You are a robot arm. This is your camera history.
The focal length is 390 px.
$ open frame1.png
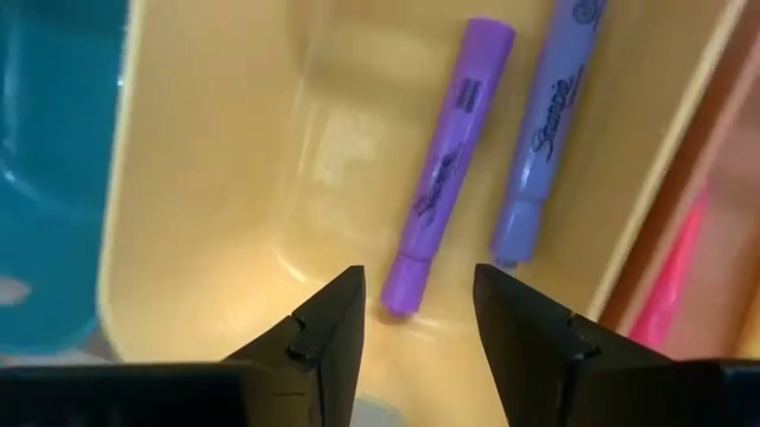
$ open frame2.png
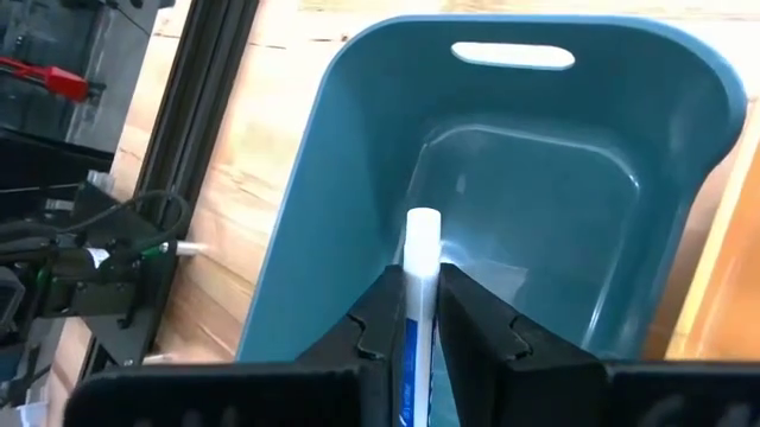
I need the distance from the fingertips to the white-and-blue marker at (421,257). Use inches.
0.6 inches.
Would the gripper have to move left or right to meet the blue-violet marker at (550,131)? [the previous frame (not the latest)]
Right.
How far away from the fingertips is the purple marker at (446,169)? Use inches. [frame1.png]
2.3 inches.
